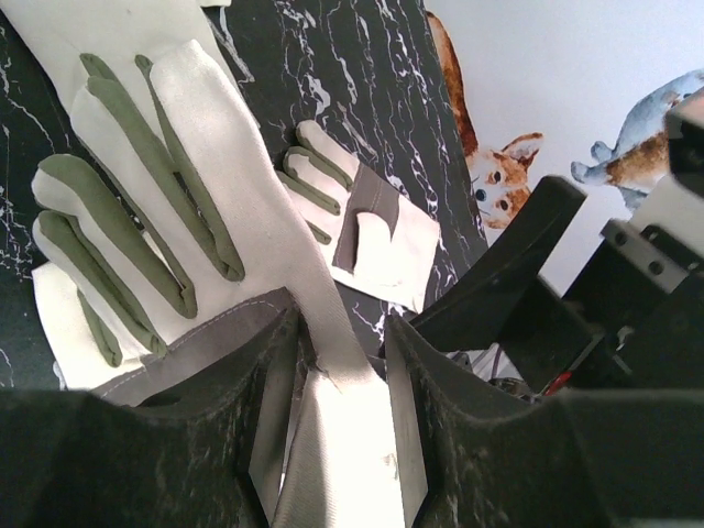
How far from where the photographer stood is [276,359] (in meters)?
0.10

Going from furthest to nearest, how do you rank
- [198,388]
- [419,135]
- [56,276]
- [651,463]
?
[419,135]
[56,276]
[198,388]
[651,463]

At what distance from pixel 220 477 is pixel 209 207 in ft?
0.36

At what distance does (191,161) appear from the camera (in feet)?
0.49

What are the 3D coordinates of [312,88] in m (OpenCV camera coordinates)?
(-0.032, -0.189, 0.453)

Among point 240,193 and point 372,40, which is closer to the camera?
point 240,193

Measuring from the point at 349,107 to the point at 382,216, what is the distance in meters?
0.13

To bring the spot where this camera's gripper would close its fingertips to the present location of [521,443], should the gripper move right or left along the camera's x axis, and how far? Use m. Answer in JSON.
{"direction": "right", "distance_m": 0.019}

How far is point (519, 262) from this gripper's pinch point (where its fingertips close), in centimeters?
10.2

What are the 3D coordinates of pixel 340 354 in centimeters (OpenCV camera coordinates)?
(-0.1, 3.1, 15.5)

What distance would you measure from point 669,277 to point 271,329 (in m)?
0.16

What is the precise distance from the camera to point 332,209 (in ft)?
1.46

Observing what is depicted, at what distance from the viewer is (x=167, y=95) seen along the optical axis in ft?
0.48

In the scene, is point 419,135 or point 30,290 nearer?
point 30,290

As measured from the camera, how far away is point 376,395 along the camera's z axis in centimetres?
16.3

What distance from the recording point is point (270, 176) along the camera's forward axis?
0.15m

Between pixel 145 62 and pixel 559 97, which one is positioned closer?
pixel 145 62

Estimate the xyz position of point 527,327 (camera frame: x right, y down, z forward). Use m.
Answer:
(0.098, 0.031, 0.228)

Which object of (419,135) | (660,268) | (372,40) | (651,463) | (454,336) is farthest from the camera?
(419,135)

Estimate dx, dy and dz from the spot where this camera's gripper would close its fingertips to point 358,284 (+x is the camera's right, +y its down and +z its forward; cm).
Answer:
(1.6, -0.1, 31.9)

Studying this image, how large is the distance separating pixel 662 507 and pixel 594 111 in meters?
0.67

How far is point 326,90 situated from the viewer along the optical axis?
1.527 feet

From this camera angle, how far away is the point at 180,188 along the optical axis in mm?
162

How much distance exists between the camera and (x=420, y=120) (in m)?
0.58

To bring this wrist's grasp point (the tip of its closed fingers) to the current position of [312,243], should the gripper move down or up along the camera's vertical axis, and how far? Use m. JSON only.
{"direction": "up", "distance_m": 0.027}

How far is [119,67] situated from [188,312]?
230 millimetres

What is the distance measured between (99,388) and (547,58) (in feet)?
2.15
